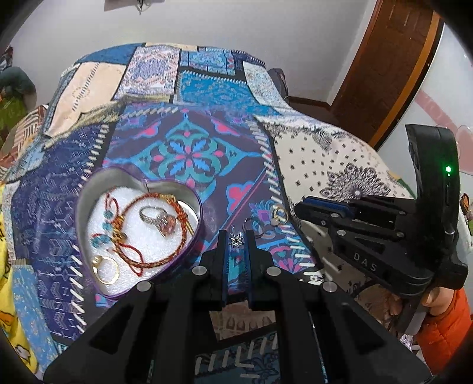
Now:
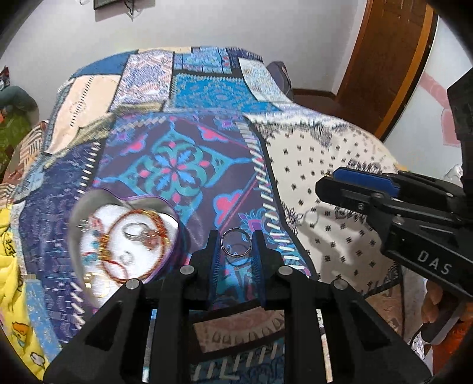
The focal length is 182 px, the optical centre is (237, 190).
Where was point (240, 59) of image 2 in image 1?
[244, 63]
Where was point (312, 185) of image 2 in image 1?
[314, 184]
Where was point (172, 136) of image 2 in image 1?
[186, 125]
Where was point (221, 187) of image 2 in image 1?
[234, 177]
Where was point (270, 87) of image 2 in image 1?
[271, 92]
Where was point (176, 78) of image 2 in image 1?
[181, 74]
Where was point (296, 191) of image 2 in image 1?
[300, 188]
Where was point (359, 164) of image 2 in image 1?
[356, 168]
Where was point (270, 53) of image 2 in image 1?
[271, 60]
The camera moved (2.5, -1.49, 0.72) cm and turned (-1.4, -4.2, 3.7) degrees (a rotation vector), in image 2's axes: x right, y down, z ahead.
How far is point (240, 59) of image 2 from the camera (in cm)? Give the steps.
Match in image 1: (244, 63)
Lens distortion: too large to triangulate
Estimated depth ≈ 53.6 cm
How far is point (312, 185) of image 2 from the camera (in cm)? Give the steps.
Match in image 1: (314, 184)
Lens distortion: too large to triangulate
Estimated depth ≈ 20.9 cm
